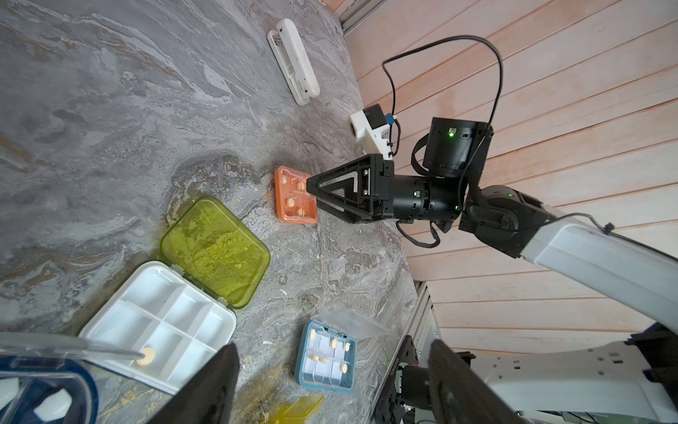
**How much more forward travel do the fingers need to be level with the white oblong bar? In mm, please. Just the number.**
351

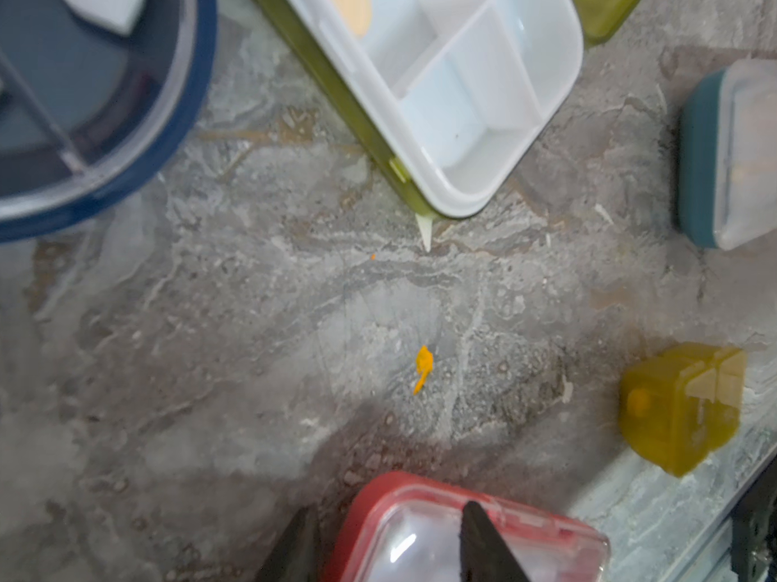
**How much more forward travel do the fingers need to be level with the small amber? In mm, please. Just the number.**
53

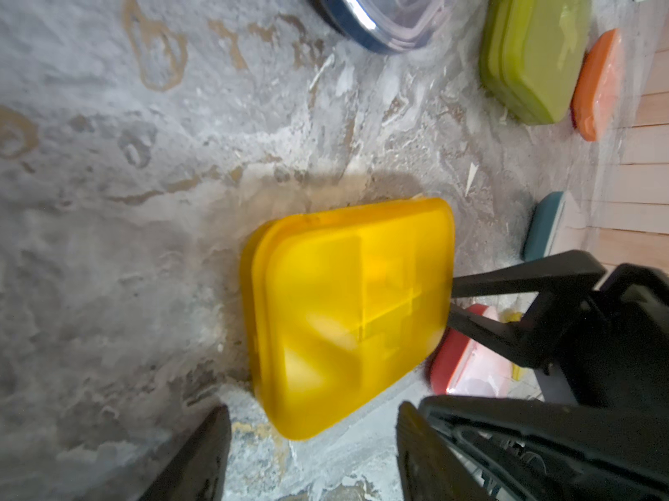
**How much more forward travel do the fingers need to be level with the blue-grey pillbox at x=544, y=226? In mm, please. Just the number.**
163

